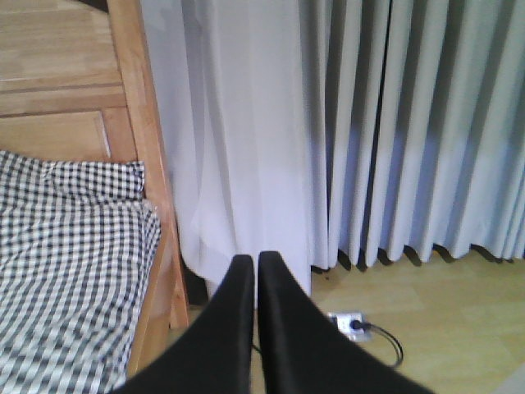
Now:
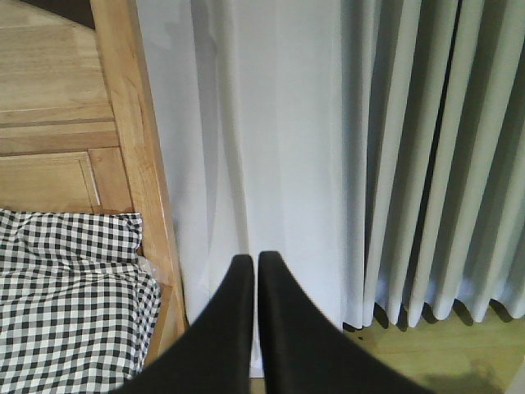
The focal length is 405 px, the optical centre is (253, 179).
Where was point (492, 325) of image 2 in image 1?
[437, 265]
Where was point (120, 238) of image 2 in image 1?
[128, 181]
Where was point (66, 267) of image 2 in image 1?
[86, 202]
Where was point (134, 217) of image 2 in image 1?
[138, 165]
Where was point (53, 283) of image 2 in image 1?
[79, 209]
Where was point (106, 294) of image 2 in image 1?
[121, 215]
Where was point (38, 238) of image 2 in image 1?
[63, 180]
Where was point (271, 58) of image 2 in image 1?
[245, 37]
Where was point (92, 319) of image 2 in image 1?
[112, 231]
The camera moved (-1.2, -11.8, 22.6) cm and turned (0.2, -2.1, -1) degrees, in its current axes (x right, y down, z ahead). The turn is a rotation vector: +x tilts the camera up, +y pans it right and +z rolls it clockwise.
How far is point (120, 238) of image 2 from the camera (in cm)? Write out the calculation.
Match in image 1: (128, 181)
Lens distortion: small
With the camera's turn undone = (128, 181) rotated by (-0.2, 2.1, 1) degrees = (144, 180)
Disparity in y = 180 - 238 = -58 px
Pixels from centre = 180 - 179 = 1 px
Depth = (focal length × move down - pixels from centre × move ahead) / disparity = (405 × (-11.8) - 1 × 22.6) / (-58) = (-4779 - 22.6) / (-58) = -4801.6 / (-58) = 82.8 cm
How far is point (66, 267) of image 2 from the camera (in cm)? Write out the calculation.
Match in image 1: (86, 202)
Lens distortion: small
With the camera's turn undone = (86, 202) rotated by (-0.2, 2.1, 1) degrees = (103, 200)
Disparity in y = 200 - 267 = -67 px
Pixels from centre = 200 - 179 = 21 px
Depth = (focal length × move down - pixels from centre × move ahead) / disparity = (405 × (-11.8) - 21 × 22.6) / (-67) = (-4779 - 474.6) / (-67) = -5253.6 / (-67) = 78.4 cm
